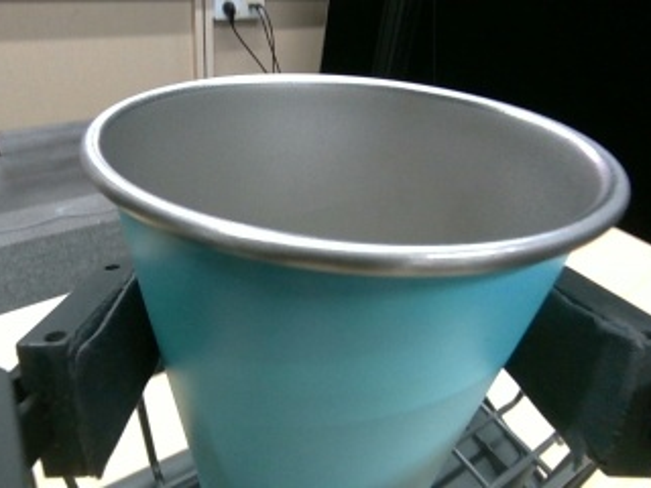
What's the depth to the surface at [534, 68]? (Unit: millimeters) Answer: I'd estimate 958 millimeters.
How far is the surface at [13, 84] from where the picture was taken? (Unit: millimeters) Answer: The camera is 1142 millimeters from the surface at [13, 84].
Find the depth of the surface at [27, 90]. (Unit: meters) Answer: 1.171 meters from the camera.
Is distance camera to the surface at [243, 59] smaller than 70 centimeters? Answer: no
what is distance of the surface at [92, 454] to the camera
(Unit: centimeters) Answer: Its depth is about 6.7 centimeters.
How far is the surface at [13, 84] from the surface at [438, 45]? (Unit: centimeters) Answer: Estimated: 114.6 centimeters.
